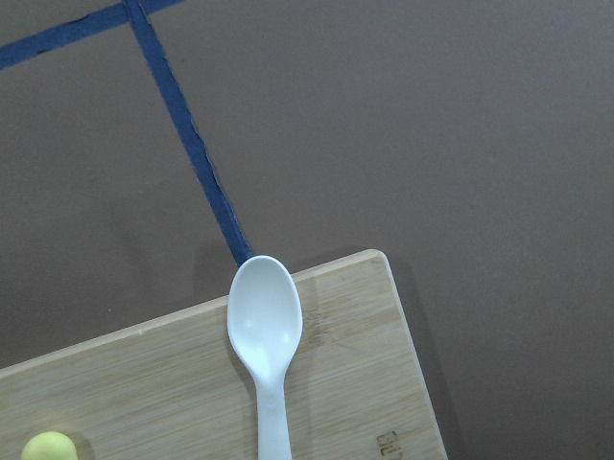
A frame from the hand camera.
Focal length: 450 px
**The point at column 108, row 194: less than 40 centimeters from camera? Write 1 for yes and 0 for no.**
1

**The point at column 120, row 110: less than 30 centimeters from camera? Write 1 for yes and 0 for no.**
1

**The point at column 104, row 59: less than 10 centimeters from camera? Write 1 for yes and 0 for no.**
0

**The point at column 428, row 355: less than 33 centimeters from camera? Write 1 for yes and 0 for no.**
1

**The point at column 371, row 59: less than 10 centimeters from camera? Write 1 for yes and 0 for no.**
0

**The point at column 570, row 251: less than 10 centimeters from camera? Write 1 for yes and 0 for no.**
0

